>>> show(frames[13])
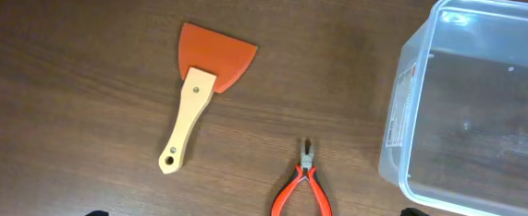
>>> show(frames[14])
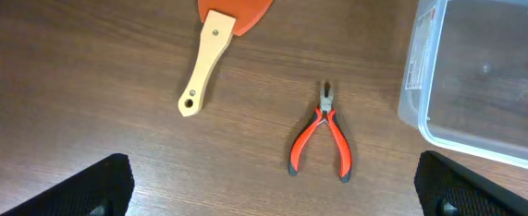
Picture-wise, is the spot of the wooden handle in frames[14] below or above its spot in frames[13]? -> above
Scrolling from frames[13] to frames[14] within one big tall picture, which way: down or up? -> down
